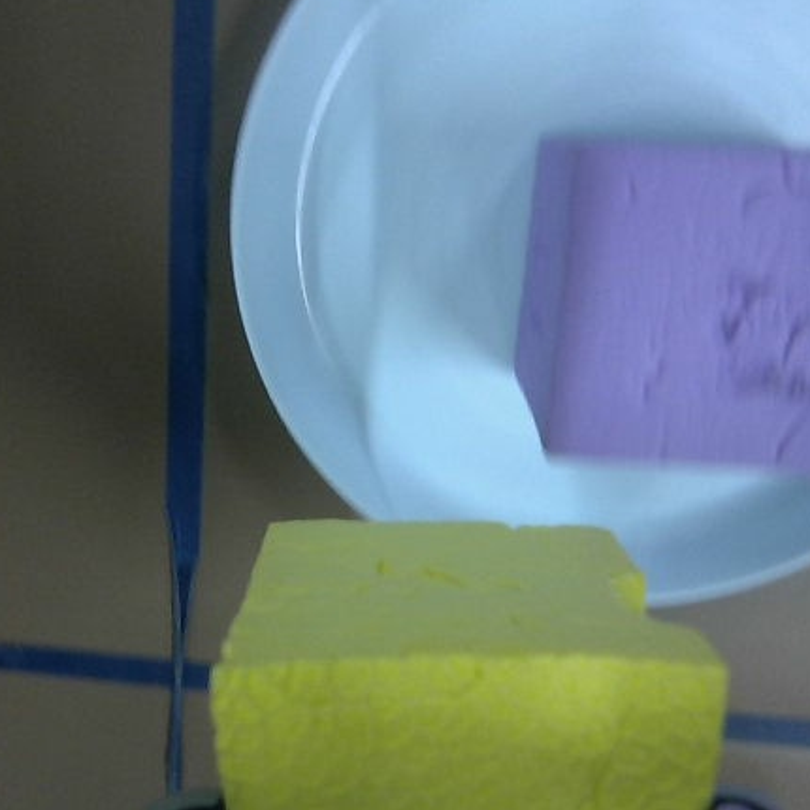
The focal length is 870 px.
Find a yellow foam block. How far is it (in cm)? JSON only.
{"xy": [468, 705], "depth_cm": 10.5}
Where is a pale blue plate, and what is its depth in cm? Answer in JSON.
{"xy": [330, 307], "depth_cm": 23.1}
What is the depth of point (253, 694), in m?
0.104
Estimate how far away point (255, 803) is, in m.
0.108
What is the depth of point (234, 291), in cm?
23.3
